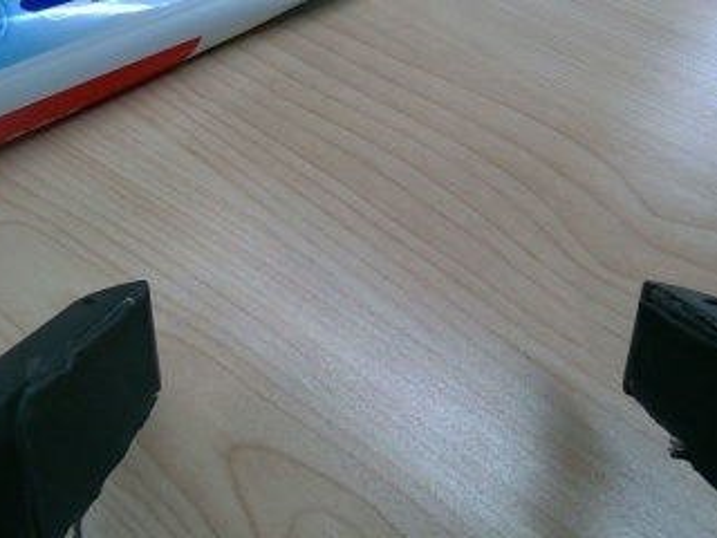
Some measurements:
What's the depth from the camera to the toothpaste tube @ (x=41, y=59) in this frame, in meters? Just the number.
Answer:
0.139
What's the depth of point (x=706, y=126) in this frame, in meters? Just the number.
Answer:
0.156
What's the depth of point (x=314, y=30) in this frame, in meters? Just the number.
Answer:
0.184
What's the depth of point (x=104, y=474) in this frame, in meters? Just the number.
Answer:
0.072
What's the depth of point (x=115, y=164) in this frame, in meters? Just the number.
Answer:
0.150
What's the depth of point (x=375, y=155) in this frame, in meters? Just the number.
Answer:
0.151
